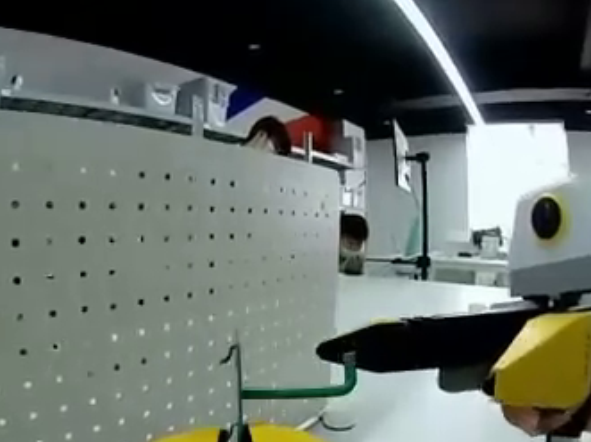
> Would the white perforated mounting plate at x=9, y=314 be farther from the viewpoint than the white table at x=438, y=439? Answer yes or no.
no
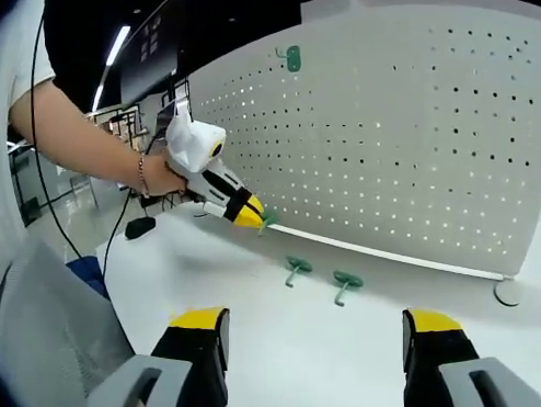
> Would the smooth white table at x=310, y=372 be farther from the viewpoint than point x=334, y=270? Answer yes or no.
no
